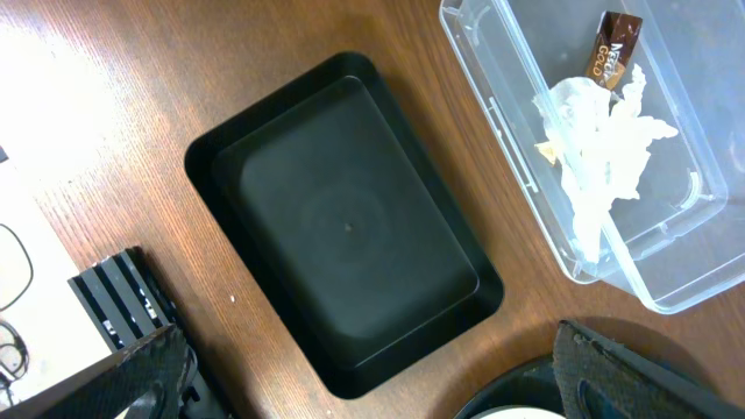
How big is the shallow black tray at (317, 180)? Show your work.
Real size ≈ 28.4 cm
Edges: (267, 98), (424, 355)
Size in the image = √((424 - 267)² + (355 - 98)²) = 301 px
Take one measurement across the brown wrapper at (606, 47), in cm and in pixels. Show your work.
Real size ≈ 3.4 cm
Edges: (593, 44), (630, 55)
Size in the image = √((630 - 593)² + (55 - 44)²) = 39 px
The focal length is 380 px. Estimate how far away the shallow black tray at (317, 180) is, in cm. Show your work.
Distance = focal length × real size / size in the image = 380 × 28.4 / 301 = 35.9 cm
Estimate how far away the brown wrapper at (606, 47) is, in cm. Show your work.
Distance = focal length × real size / size in the image = 380 × 3.4 / 39 = 33.1 cm
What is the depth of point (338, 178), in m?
0.36
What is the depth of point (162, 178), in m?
0.35
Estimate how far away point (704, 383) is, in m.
0.41
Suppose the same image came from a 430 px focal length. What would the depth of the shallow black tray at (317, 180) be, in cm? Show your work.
Distance = focal length × real size / size in the image = 430 × 28.4 / 301 = 40.6 cm
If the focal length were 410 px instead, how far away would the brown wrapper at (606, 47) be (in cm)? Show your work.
Distance = focal length × real size / size in the image = 410 × 3.4 / 39 = 35.7 cm
